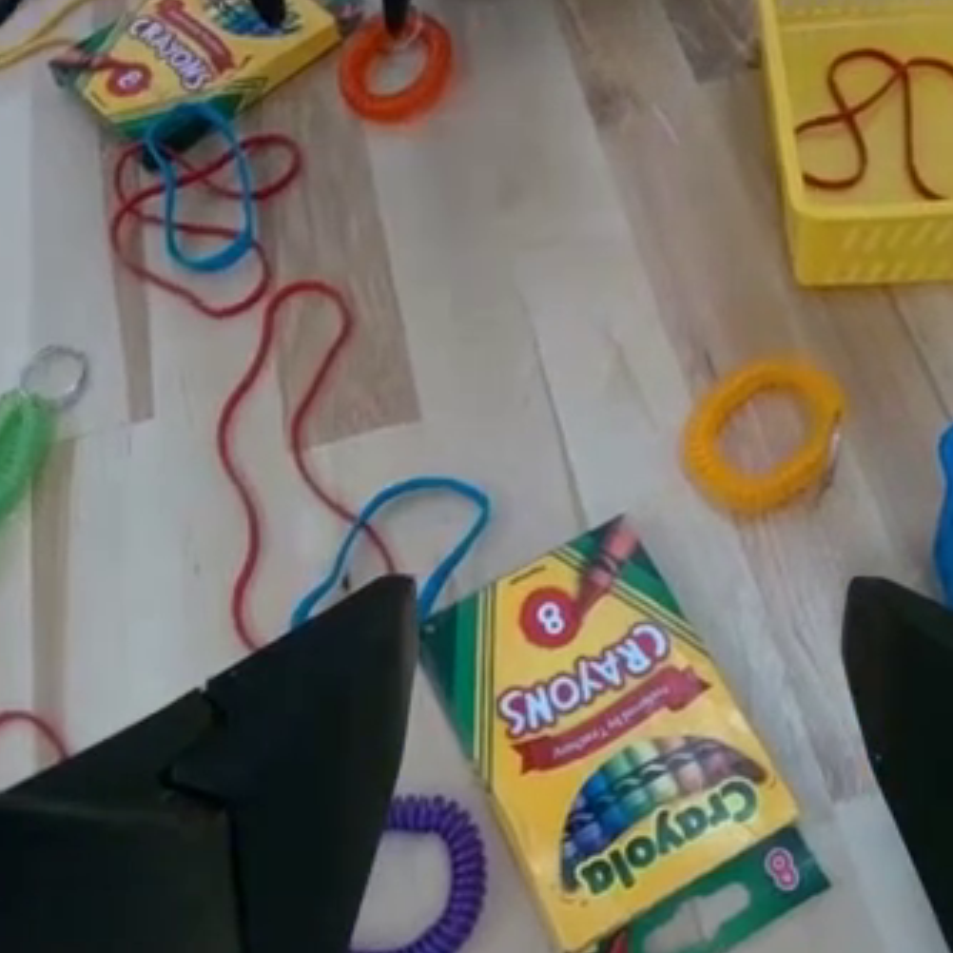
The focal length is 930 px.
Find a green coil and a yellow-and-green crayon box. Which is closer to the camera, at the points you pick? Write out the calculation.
Green coil: pixel (12, 440), depth ~ 31.1 cm
Yellow-and-green crayon box: pixel (640, 791), depth ~ 24.6 cm
Depths: 24.6 < 31.1
Closer to the camera: yellow-and-green crayon box
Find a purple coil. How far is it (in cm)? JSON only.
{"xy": [423, 817], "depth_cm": 25.4}
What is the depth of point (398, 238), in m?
0.34
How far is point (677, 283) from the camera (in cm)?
32.6
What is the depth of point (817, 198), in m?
0.33
